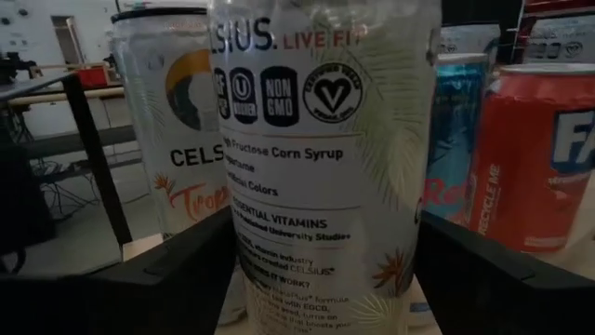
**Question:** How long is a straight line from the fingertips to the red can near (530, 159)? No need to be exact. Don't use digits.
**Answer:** One hundred forty millimetres

